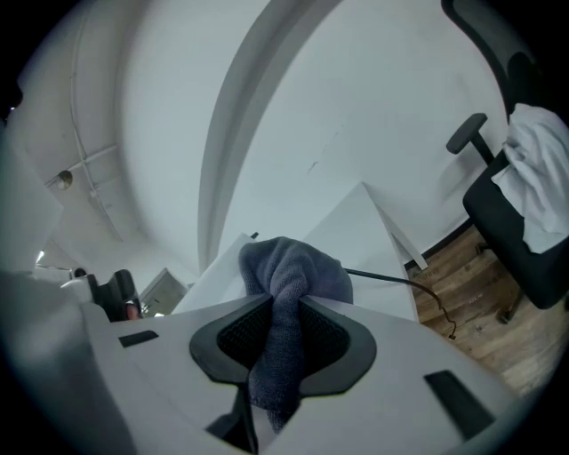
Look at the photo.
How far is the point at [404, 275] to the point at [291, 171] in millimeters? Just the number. 631
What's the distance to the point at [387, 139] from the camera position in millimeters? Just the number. 424
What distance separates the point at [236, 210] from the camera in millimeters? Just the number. 941
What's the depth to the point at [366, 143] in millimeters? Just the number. 467
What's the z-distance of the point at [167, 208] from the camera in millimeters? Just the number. 1014
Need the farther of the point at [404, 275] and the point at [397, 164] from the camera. point at [397, 164]
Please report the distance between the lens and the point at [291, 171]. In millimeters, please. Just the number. 658
